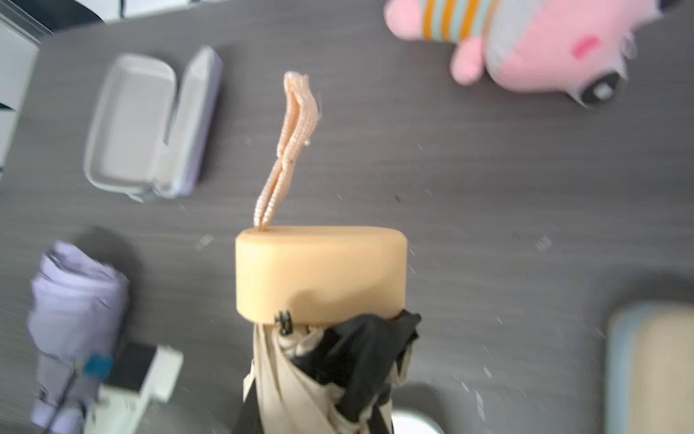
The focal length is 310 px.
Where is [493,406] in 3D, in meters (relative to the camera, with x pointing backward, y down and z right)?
(-0.252, 0.140, 0.114)

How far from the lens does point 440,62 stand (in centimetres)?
33.1

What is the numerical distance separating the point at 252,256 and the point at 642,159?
1.074ft

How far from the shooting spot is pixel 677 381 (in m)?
0.206

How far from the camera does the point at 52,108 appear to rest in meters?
0.483

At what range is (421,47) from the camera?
1.114 feet

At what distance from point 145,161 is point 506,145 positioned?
0.431 meters

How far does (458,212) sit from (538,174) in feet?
0.238

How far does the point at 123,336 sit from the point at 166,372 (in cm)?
18.8

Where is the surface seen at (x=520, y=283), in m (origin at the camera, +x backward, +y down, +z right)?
(-0.267, 0.051, 0.142)

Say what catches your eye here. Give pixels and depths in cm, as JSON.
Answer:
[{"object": "fabric", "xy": [306, 414], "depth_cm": 6.4}]

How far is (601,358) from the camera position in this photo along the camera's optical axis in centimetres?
24.5

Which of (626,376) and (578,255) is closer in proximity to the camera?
(626,376)

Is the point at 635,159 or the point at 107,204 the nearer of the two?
the point at 635,159

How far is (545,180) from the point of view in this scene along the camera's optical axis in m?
0.281

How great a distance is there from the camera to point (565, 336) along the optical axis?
0.253 m

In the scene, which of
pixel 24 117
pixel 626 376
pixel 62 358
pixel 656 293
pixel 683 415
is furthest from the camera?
pixel 24 117

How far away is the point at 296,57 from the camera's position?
0.380 metres
